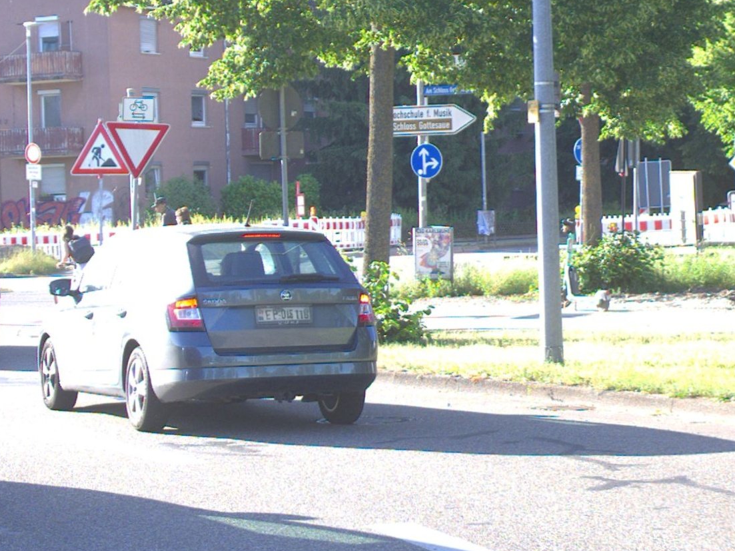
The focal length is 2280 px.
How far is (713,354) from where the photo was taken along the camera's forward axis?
20061 mm

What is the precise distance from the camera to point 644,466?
42.7 ft

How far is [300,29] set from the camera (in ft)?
90.3

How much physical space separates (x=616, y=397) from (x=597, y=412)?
34.7 inches

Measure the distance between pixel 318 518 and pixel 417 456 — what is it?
2.75 metres

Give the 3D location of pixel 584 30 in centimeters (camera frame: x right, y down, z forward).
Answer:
(220, -246, 2306)

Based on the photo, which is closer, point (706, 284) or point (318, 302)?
point (318, 302)

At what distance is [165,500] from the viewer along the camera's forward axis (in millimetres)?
11837

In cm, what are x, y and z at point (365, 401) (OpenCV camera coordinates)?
(-1, 89, 1620)

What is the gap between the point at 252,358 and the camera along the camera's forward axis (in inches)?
596

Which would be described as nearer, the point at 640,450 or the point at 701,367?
the point at 640,450

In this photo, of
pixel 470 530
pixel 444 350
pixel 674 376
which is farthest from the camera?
pixel 444 350

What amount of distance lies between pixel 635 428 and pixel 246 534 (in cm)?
542

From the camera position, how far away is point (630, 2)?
22.2m

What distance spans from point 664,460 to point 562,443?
4.26 feet

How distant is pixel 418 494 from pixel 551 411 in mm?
4974

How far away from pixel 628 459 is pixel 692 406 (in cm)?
351

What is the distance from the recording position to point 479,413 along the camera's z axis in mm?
16746

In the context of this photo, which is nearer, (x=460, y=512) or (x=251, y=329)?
(x=460, y=512)

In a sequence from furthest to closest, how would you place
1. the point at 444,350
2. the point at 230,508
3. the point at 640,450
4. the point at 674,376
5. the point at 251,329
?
the point at 444,350 > the point at 674,376 > the point at 251,329 > the point at 640,450 > the point at 230,508

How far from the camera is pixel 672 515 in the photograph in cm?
1104

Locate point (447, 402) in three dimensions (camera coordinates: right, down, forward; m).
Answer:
(0.62, 0.98, 17.71)

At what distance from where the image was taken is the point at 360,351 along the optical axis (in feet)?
50.6
